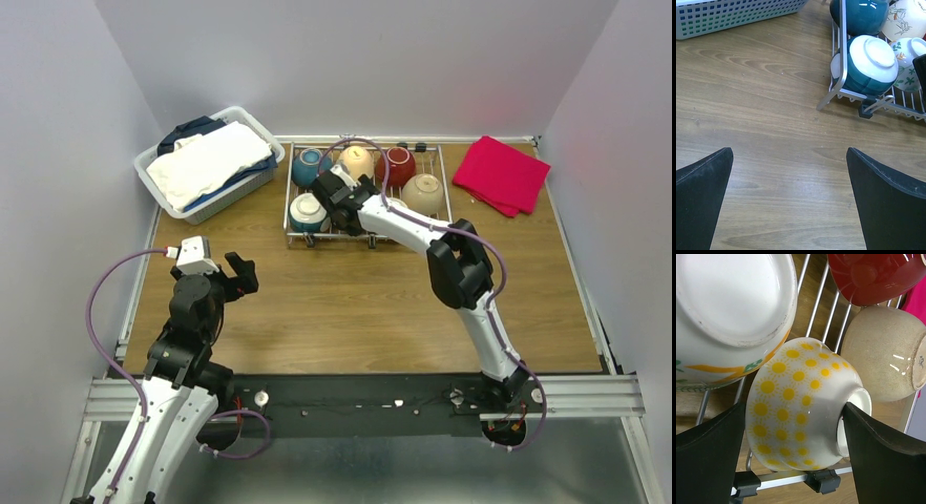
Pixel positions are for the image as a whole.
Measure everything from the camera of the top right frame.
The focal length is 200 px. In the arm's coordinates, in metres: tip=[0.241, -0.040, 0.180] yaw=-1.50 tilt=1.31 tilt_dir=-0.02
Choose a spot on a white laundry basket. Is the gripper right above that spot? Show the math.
White laundry basket: at (724, 17)
Going straight down, the gripper lands at: (758, 185)
Gap right in the picture ≈ -0.082 m
Gap up in the picture ≈ 0.258 m
Picture right, in the arm's axes = (cos(yaw), sin(yaw)) = (cos(-1.50), sin(-1.50)) = (0.071, -0.997)
Picture up, in the arm's axes = (-sin(yaw), cos(yaw)) = (0.997, 0.071)
Move = gap right × picture right + gap up × picture up = -0.082 × (0.071, -0.997) + 0.258 × (0.997, 0.071) = (0.251, 0.100) m
New position = tip + move = (0.241, -0.040) + (0.251, 0.100) = (0.492, 0.060) m
Length of the move = √(0.251² + 0.100²) = 0.270 m
Lined up (within 0.02 m)? 0.270 ≥ 0.02, so no
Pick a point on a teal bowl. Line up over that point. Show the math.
Teal bowl: at (866, 64)
Going straight down, the gripper lands at: (758, 185)
Gap right in the picture ≈ 0.137 m
Gap up in the picture ≈ 0.169 m
Picture right, in the arm's axes = (cos(yaw), sin(yaw)) = (cos(-1.50), sin(-1.50)) = (0.071, -0.997)
Picture up, in the arm's axes = (-sin(yaw), cos(yaw)) = (0.997, 0.071)
Move = gap right × picture right + gap up × picture up = 0.137 × (0.071, -0.997) + 0.169 × (0.997, 0.071) = (0.178, -0.125) m
New position = tip + move = (0.241, -0.040) + (0.178, -0.125) = (0.419, -0.165) m
Length of the move = √(0.178² + (-0.125)²) = 0.218 m
Lined up before the move (within 0.02 m)? 0.218 ≥ 0.02, so no
